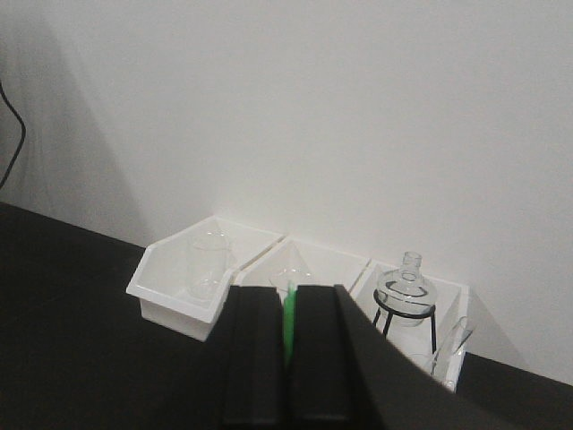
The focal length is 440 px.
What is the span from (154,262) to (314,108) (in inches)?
14.23

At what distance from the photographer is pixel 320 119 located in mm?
736

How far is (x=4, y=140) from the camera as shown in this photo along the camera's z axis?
1.058 metres

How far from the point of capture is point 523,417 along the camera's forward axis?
593 millimetres

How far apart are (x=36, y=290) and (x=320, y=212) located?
19.73 inches

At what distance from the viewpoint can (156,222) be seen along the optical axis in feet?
3.058

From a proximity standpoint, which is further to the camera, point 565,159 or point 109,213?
point 109,213

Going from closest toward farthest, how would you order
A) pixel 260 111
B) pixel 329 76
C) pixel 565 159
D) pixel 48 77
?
pixel 565 159, pixel 329 76, pixel 260 111, pixel 48 77

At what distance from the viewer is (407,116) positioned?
681 mm

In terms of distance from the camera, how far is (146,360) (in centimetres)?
61.6

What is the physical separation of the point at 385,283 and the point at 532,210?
0.805 ft

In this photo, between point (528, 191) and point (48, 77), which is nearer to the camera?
point (528, 191)

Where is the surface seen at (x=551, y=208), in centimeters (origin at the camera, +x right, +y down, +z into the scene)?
(37.5, 0.9, 63.2)

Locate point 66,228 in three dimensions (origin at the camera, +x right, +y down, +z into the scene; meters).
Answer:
(-0.495, 0.060, 1.003)

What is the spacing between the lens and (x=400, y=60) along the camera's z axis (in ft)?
2.184

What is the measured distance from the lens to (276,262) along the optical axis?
729 mm

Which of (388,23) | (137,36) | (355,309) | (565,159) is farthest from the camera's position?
(137,36)

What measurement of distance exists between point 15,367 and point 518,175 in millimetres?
732

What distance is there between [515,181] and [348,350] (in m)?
0.641

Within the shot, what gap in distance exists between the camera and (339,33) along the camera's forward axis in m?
0.691

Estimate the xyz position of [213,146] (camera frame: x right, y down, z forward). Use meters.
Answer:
(-0.137, -0.105, 0.832)

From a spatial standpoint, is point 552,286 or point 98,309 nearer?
point 552,286

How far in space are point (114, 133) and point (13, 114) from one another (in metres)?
0.290
